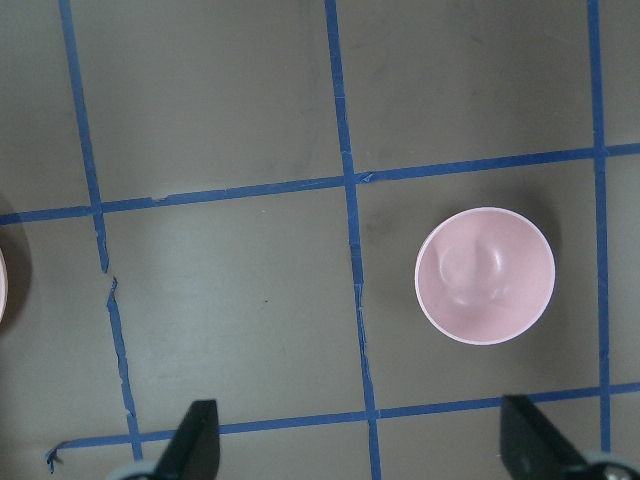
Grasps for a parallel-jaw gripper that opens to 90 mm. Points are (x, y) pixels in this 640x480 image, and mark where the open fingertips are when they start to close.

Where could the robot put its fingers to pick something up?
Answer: [[467, 355], [474, 293]]

